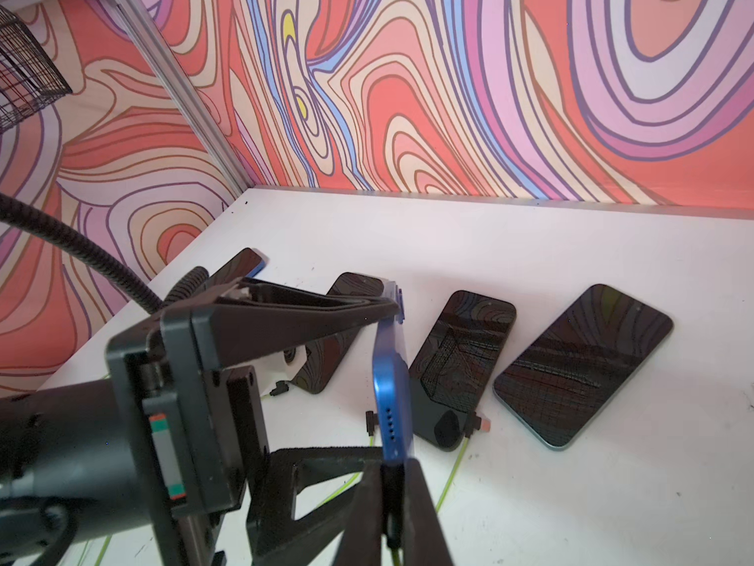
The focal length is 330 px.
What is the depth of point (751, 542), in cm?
19.7
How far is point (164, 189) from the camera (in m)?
0.667
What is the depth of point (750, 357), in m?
0.256
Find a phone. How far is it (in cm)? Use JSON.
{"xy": [563, 379], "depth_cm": 28.1}
